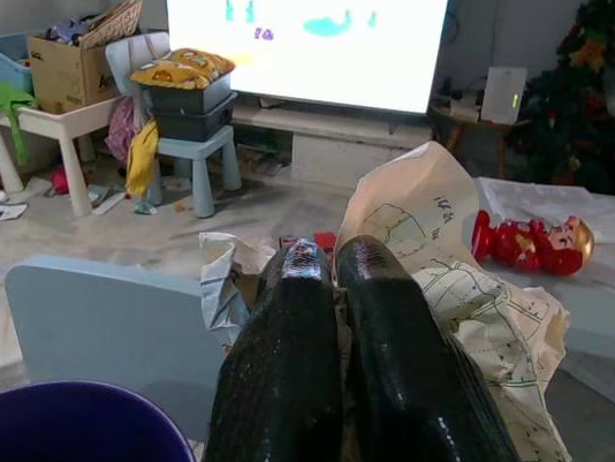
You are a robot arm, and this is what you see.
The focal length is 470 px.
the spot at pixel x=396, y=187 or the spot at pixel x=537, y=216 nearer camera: spot at pixel x=396, y=187
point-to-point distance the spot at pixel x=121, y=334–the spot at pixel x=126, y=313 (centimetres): 2.8
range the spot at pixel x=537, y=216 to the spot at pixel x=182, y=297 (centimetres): 80.7
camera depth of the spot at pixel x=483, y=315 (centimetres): 8.3
